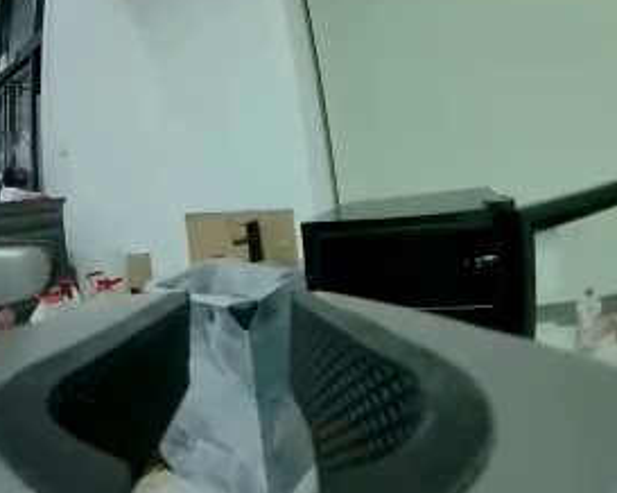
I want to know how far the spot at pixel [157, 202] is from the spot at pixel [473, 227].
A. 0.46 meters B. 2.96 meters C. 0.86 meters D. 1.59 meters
D.
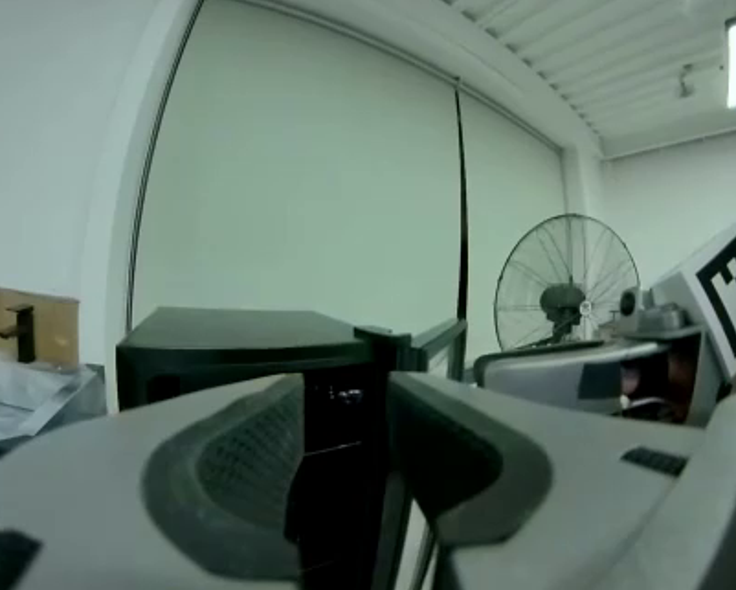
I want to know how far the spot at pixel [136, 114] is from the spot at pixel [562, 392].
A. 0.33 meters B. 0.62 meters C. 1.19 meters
C.
